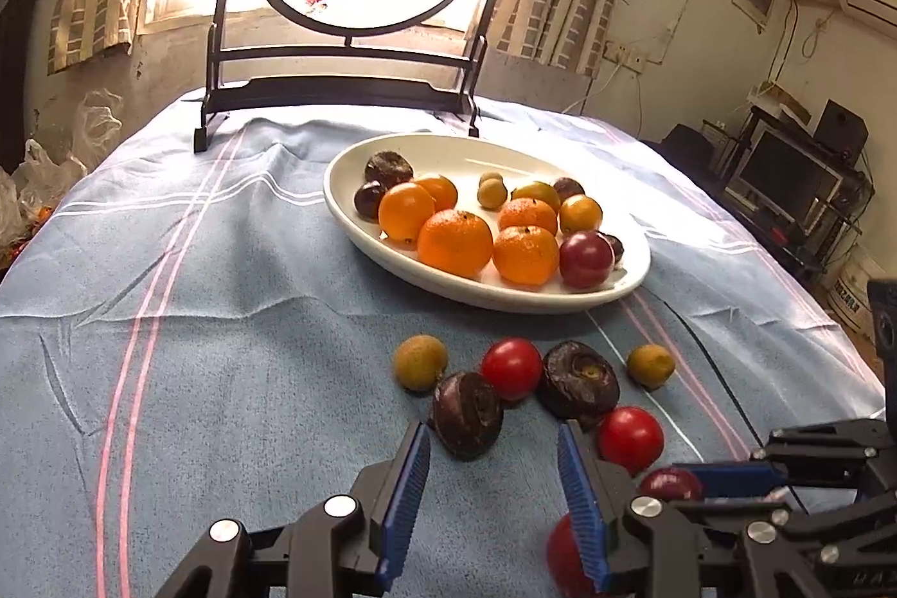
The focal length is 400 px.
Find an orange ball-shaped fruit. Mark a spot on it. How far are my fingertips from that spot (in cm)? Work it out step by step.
Where the fingertips would meet: pixel (492, 438), depth ≈ 13.1 cm
Orange ball-shaped fruit: pixel (516, 213), depth ≈ 27.0 cm
Ahead = object depth − fingertip depth = 27.0 − 13.1 = 13.9 cm
Right of the fingertips ≈ 1.7 cm
Down from the fingertips ≈ -12.1 cm
Distance = √(ahead² + right² + down²) = √(13.9² + 1.7² + (-12.1)²) = 18.5 cm
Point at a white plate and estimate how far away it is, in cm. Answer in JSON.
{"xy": [459, 157], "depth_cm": 36.6}
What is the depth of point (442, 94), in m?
0.471
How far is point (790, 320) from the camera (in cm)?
37.5
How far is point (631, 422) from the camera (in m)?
0.170
